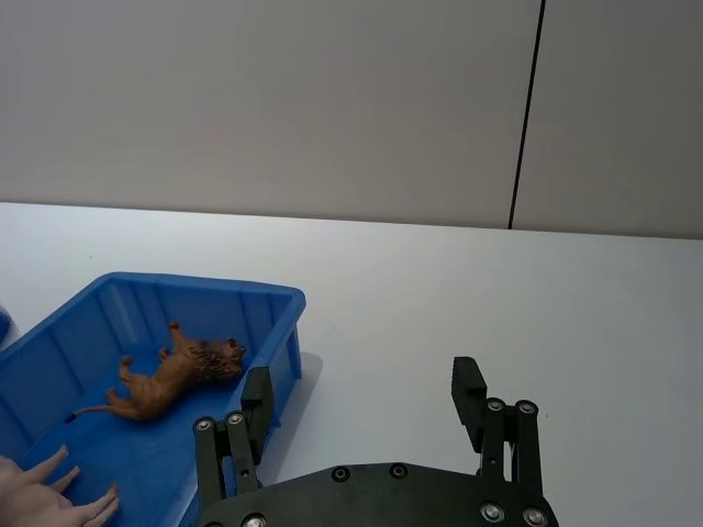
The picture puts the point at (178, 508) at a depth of 18.5 cm.
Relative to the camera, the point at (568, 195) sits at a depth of 50.5 cm.
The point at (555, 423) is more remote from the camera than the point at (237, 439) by 15.6 cm.
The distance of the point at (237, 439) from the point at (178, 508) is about 7.5 cm.
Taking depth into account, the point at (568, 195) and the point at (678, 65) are 15.7 cm apart.
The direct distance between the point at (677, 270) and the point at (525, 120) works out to 22.2 cm.
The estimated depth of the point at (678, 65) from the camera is 41.8 cm.
